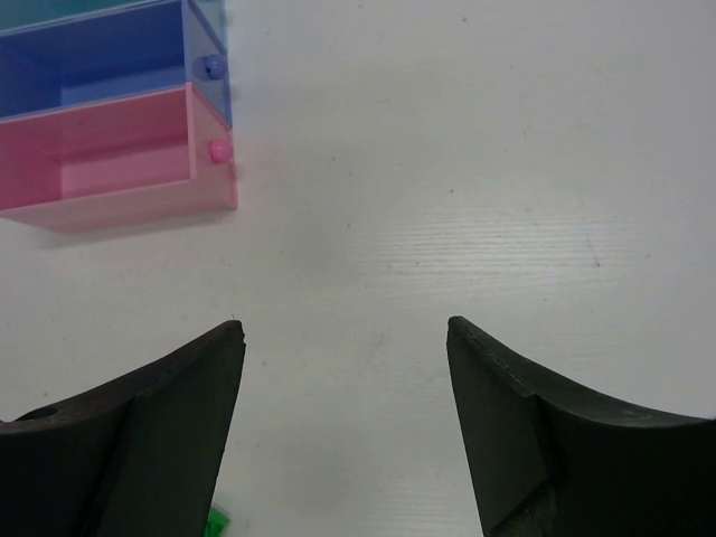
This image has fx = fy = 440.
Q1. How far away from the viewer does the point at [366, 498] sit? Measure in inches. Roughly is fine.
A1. 13 in

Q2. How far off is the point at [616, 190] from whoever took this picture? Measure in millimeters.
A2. 342 mm

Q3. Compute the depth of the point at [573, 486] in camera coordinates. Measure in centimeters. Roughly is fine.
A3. 6 cm

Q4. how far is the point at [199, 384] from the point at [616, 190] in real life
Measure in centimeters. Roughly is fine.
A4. 35 cm

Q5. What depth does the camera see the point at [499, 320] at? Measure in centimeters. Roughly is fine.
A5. 34 cm

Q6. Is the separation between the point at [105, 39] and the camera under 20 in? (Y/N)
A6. Y

